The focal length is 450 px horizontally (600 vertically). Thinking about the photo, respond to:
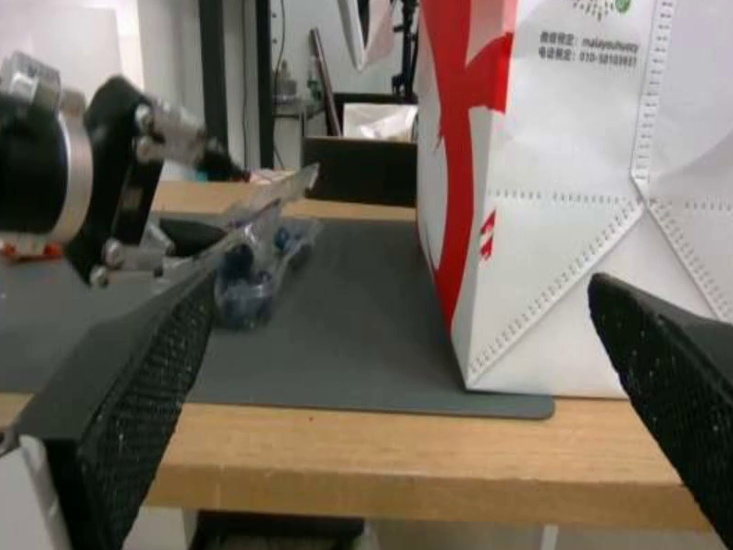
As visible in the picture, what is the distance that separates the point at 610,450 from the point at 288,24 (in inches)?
105.89

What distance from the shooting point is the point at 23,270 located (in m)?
0.45

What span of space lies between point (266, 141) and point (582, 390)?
135.3cm

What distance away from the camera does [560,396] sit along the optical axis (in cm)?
28.3

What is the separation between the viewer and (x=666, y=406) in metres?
0.09

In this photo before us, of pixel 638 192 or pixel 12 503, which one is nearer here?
pixel 12 503

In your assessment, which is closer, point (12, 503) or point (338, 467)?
point (12, 503)

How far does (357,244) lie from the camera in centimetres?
55.2

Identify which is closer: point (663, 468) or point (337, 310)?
point (663, 468)

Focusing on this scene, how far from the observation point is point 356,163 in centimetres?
73.3

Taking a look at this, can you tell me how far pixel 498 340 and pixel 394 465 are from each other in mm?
88

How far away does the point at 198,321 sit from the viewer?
109 mm

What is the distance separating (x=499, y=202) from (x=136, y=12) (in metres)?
0.80

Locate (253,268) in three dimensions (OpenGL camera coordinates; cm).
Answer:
(-9.1, 0.4, -36.0)

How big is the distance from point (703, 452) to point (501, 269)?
0.18 meters

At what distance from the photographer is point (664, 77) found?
0.24 m

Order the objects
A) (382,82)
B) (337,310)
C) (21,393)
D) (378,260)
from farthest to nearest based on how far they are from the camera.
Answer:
(382,82)
(378,260)
(337,310)
(21,393)

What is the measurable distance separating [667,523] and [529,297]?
10.5 centimetres

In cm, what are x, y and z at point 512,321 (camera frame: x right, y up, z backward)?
(8.7, -2.1, -27.0)

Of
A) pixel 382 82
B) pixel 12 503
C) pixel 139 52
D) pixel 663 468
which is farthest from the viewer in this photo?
pixel 382 82

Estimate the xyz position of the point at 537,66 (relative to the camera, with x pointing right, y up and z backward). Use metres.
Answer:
(0.092, 0.084, -0.242)

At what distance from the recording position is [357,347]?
33.4 centimetres

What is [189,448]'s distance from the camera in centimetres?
24.1
